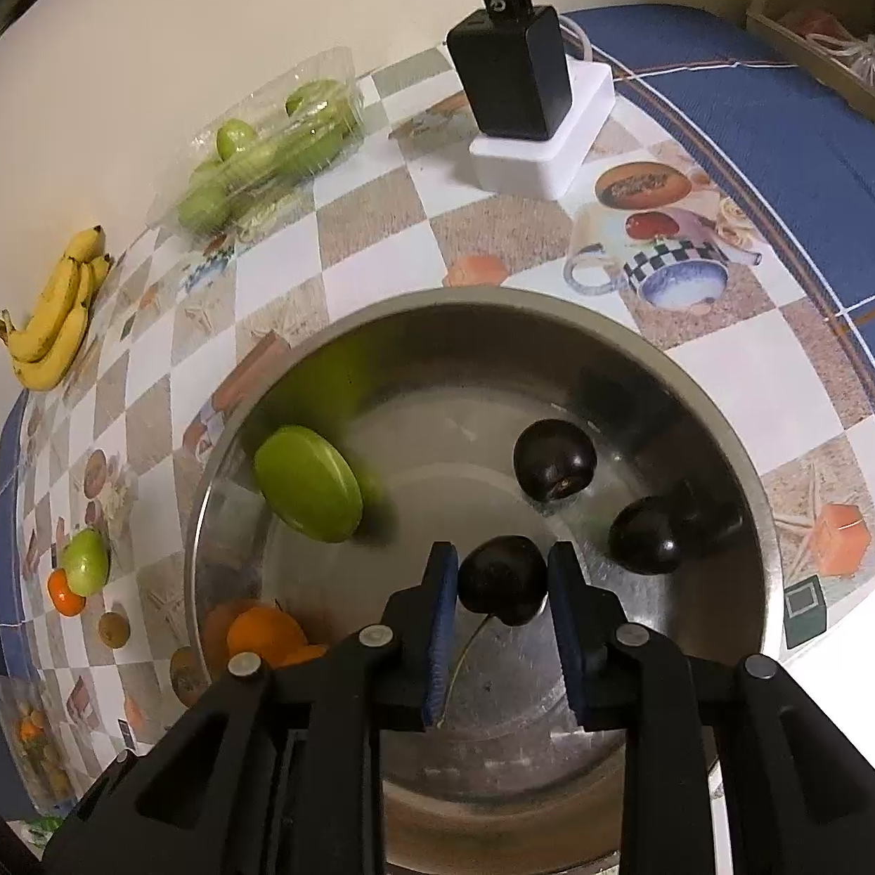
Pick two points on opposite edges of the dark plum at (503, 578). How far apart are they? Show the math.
Real size ~ 2.6 cm
Edges: (490, 615), (519, 535)
Size in pixels = sqrt((519 - 490)**2 + (615 - 535)**2) = 85 px
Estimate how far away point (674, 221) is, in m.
0.18
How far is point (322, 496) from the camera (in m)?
0.15
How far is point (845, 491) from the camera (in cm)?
13.2
